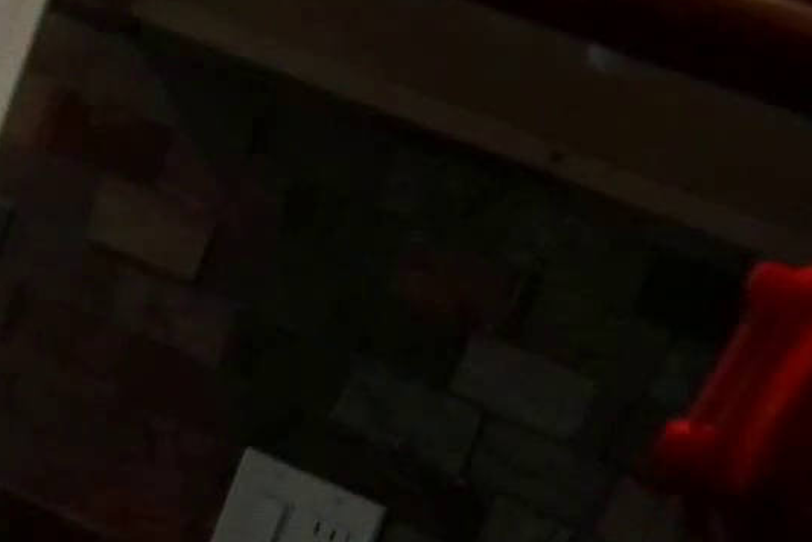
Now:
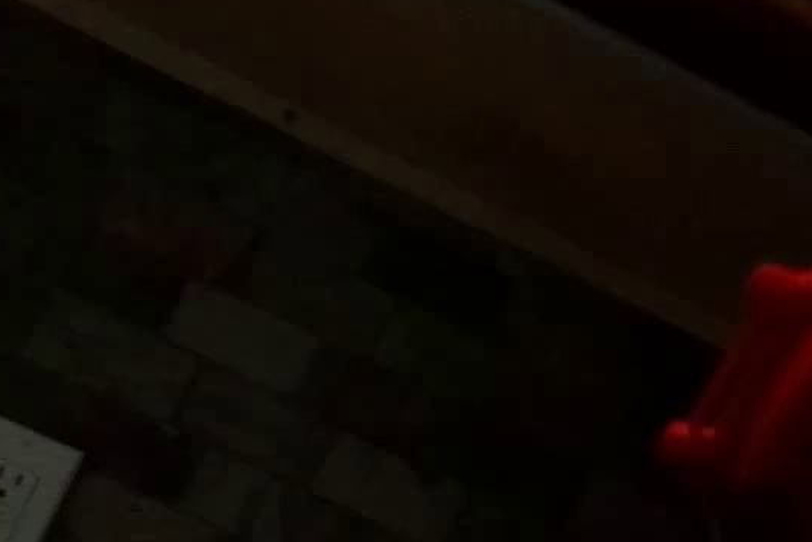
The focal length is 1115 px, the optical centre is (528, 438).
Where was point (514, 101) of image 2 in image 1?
[749, 148]
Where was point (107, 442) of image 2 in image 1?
[406, 496]
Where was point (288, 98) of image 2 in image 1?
[549, 143]
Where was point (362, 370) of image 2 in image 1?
[641, 412]
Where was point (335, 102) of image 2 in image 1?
[590, 146]
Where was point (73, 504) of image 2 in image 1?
out of view
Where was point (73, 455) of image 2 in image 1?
[378, 510]
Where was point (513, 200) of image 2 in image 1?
[786, 223]
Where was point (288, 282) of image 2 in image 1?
[563, 328]
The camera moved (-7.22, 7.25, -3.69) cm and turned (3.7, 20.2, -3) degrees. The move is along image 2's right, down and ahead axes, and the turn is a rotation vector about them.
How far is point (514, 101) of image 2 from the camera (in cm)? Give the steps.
Same point in image 1: (749, 148)
Lens distortion: small
Corrected for the turn = (749, 148) rotated by (-3.7, -20.2, 3) degrees = (364, 228)
Parallax in x = 364 − 514 = -150 px
Pixels from centre = 364 − 528 = -164 px
Depth = (focal length × move right − pixels from centre × move ahead) / parallax = (1115 × (-7.22) − (-164) × (-3.69)) / (-150) = (-8050.3 − 605.16) / (-150) = -8655.46 / (-150) = 57.7 cm
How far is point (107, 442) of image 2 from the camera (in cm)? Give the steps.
Same point in image 1: (406, 496)
Lens distortion: small
Corrected for the turn = (406, 496) rotated by (-3.7, -20.2, 3) degrees = (-34, 561)
Parallax in x = -34 − 107 = -141 px
Pixels from centre = -34 − 528 = -562 px
Depth = (focal length × move right − pixels from centre × move ahead) / parallax = (1115 × (-7.22) − (-562) × (-3.69)) / (-141) = (-8050.3 − 2073.78) / (-141) = -10124.08 / (-141) = 71.8 cm
